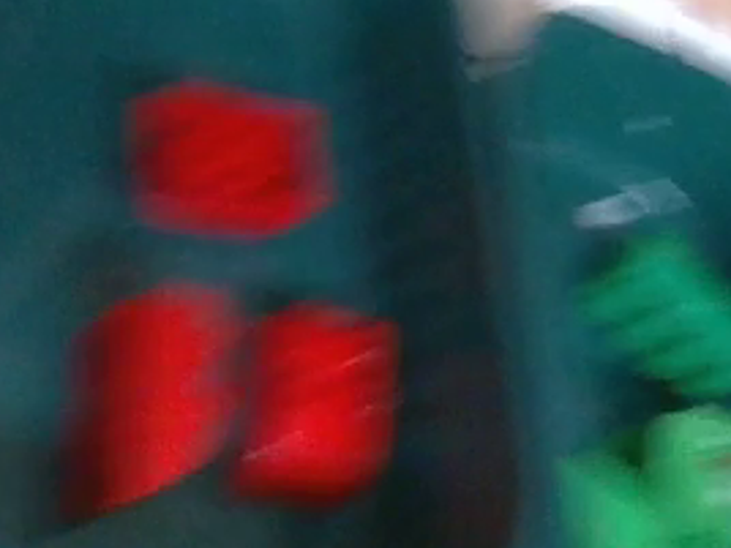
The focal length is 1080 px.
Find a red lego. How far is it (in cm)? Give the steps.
Pixel: (227, 159)
Edges: (223, 236), (235, 92)
Span in the image = √((235 - 223)² + (236 - 92)²) = 144 px
True span ≈ 4.2 cm
Distance from the camera = focal length × true span / span in the image = 1080 × 4.2 / 144 = 31.5 cm
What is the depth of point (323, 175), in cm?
35.0
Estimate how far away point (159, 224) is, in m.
0.308
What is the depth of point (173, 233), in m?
0.309
